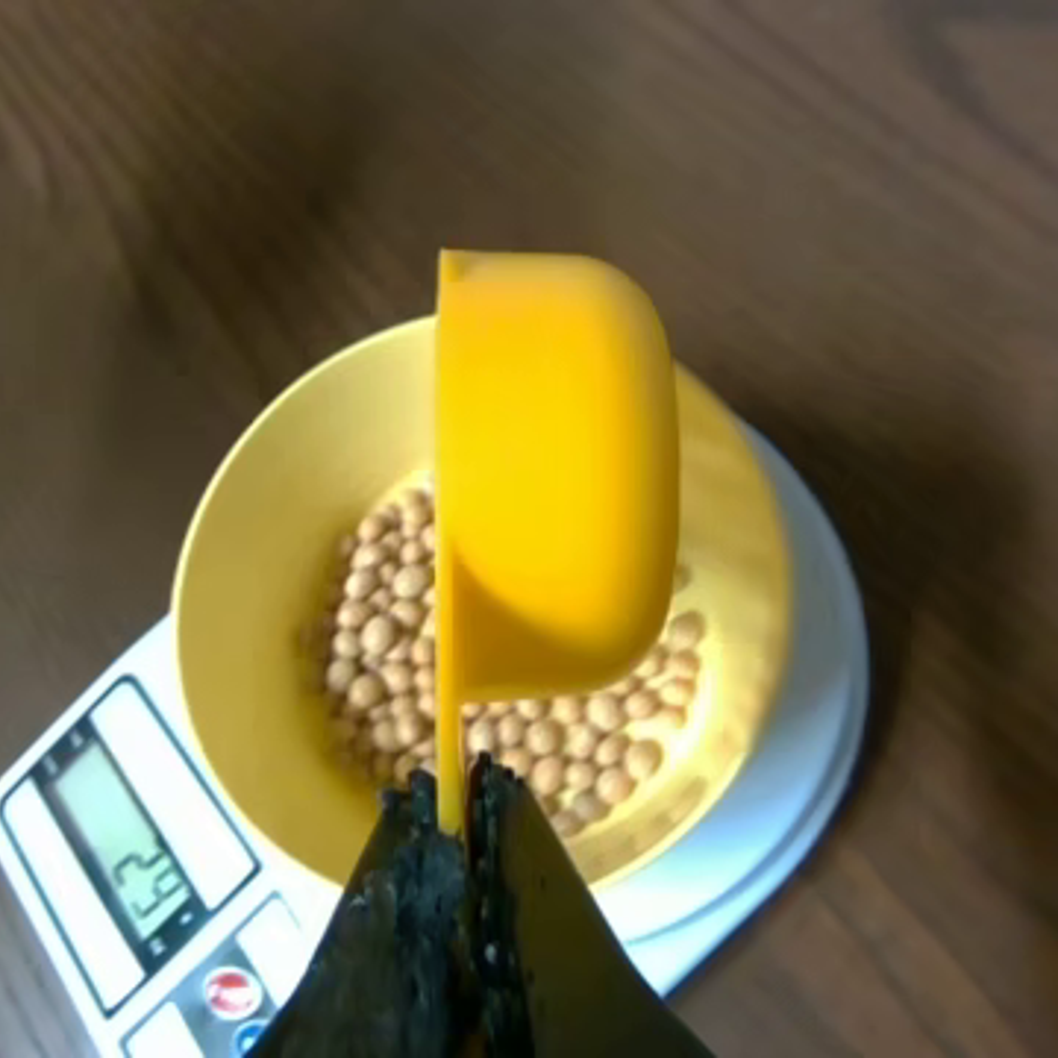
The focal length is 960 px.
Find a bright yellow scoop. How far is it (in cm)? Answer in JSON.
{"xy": [553, 377], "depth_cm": 10.6}
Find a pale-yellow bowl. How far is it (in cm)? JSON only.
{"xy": [333, 451], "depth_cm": 21.9}
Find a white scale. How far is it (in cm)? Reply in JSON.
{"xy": [177, 912], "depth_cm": 23.7}
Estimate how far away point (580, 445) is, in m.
0.105
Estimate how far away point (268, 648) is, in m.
0.210
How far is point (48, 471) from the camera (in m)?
0.327
